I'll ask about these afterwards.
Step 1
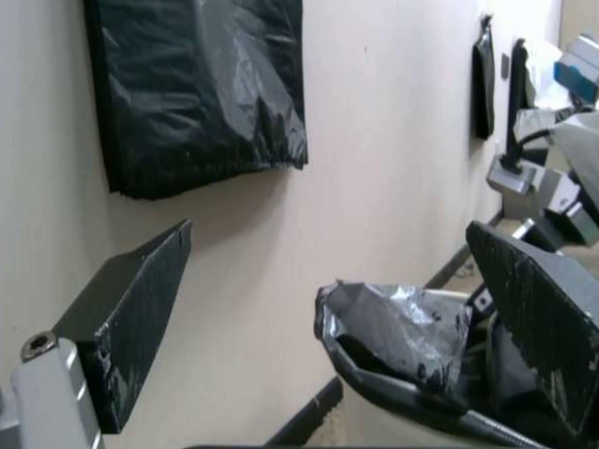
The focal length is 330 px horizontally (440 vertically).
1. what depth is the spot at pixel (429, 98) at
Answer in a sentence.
Judging by eye, the spot at pixel (429, 98) is 99.0 centimetres from the camera.
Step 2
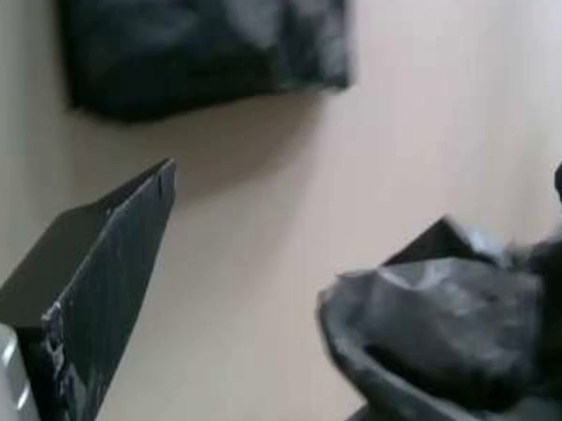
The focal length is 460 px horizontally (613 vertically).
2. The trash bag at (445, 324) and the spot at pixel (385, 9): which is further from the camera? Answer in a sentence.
As for the trash bag at (445, 324) and the spot at pixel (385, 9), the farther away is the spot at pixel (385, 9).
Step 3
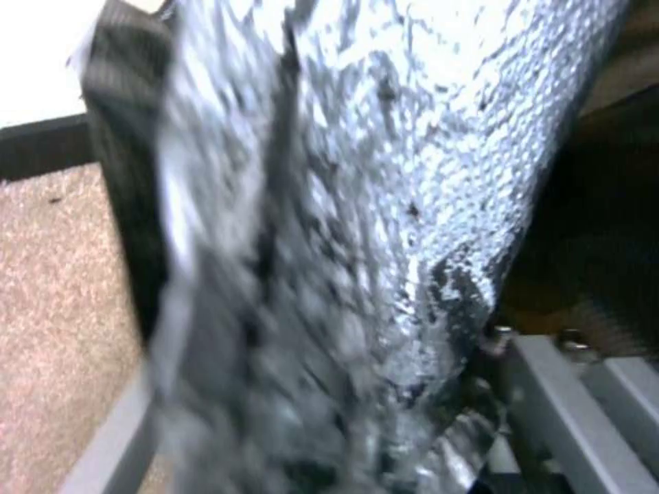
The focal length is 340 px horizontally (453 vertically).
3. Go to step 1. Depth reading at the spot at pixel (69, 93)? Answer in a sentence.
The depth at the spot at pixel (69, 93) is 31.3 centimetres.
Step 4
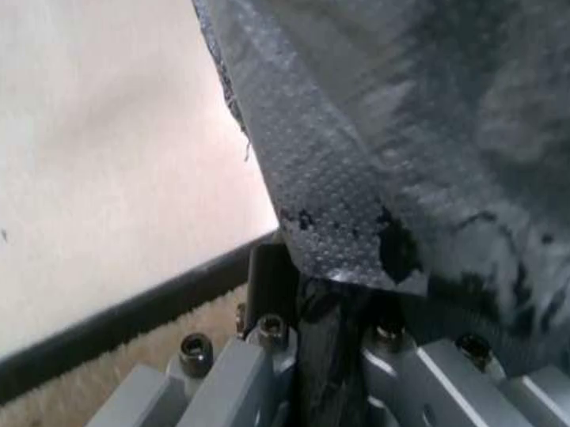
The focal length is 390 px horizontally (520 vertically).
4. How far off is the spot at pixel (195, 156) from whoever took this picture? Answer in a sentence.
Relative to the camera, the spot at pixel (195, 156) sits at a depth of 37.8 centimetres.
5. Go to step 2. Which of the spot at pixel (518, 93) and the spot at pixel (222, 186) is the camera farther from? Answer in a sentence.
Between the spot at pixel (518, 93) and the spot at pixel (222, 186), the more distant from the lens is the spot at pixel (518, 93).
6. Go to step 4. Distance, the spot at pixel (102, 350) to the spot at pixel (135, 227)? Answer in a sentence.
The vector from the spot at pixel (102, 350) to the spot at pixel (135, 227) has a length of 14.1 centimetres.
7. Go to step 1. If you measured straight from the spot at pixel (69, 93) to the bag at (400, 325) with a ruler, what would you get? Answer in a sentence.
Measured point to point, the spot at pixel (69, 93) and the bag at (400, 325) are 34.8 centimetres apart.
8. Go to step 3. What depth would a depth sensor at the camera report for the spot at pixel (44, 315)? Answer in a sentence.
Measured from the camera, the spot at pixel (44, 315) is 31.1 centimetres away.
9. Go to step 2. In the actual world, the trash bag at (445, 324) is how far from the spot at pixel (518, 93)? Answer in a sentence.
From the trash bag at (445, 324) to the spot at pixel (518, 93) it is 78.8 centimetres.
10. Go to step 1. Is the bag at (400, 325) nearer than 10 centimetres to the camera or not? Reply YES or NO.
NO
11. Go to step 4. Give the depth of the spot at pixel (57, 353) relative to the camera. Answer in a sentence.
The spot at pixel (57, 353) is at a depth of 40.4 centimetres.
